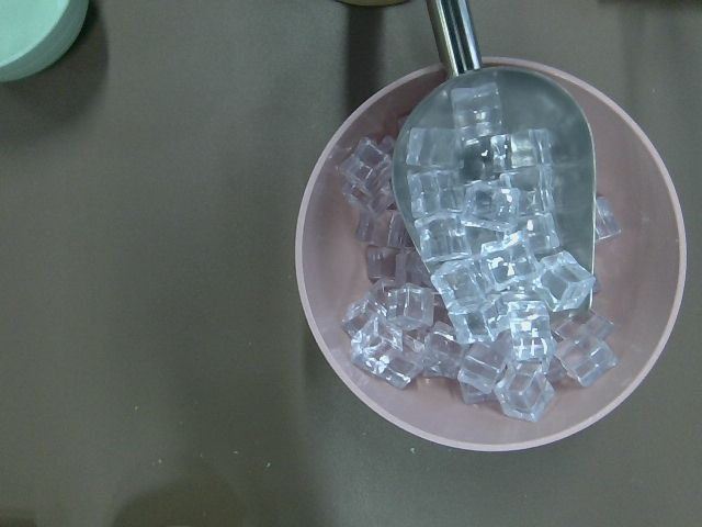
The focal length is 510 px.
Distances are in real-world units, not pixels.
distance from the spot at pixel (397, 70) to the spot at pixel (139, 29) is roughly 18 centimeters
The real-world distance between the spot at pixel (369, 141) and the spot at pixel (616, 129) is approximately 13 centimeters.
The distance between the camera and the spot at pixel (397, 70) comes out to 36 centimeters.
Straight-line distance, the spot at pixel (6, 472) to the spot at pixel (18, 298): 12 centimeters.
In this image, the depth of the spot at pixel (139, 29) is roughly 35 centimeters.
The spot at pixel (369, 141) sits 29 centimeters from the camera.
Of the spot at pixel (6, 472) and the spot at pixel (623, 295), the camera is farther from the spot at pixel (6, 472).
